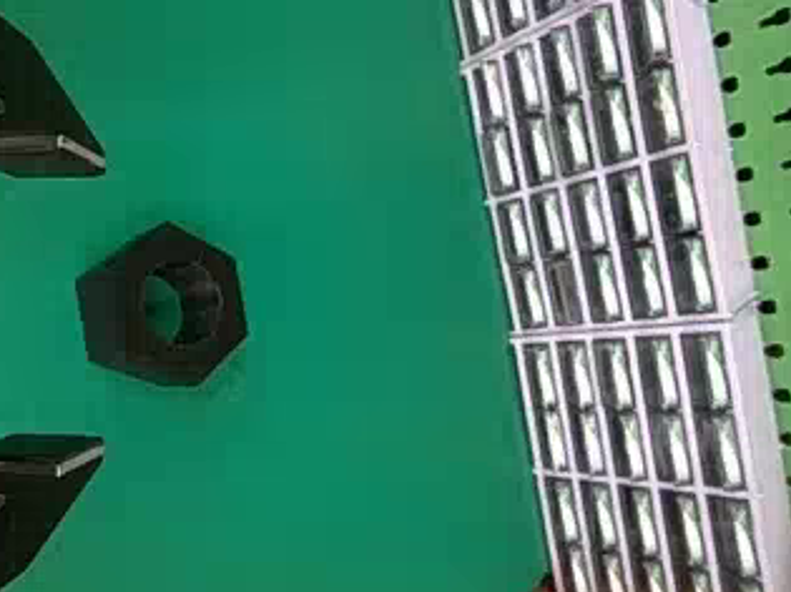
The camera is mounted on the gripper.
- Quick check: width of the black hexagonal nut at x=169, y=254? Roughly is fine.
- approximately 9 centimetres
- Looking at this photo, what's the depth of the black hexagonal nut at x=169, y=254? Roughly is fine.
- approximately 32 centimetres
